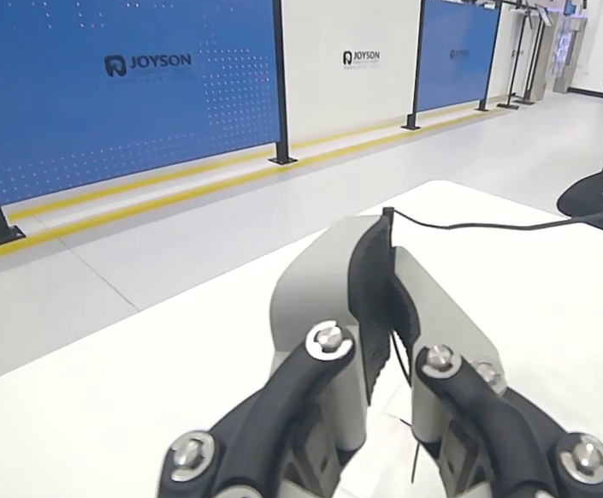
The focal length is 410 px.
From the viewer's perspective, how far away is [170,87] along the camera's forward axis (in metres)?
2.033

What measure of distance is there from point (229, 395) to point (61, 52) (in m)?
1.850

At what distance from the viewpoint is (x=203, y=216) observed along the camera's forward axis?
2.010 m

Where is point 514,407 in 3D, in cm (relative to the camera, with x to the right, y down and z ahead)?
(4.1, 3.1, 7.3)

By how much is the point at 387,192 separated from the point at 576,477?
2.252 meters

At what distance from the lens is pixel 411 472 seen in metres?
0.272

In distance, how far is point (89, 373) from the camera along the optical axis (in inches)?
14.61

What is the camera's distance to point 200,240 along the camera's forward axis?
1.805 meters

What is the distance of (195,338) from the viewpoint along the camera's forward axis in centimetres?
40.1

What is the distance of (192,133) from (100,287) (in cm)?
98.6

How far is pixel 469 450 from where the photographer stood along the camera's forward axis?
2.87 inches

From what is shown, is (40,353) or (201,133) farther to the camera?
(201,133)

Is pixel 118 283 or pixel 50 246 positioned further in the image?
pixel 50 246

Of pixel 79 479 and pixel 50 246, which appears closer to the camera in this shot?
pixel 79 479

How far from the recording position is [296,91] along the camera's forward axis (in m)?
2.595

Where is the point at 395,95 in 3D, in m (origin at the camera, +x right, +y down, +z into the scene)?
(0.745, -1.233, 3.187)

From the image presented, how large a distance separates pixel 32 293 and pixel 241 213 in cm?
86.0
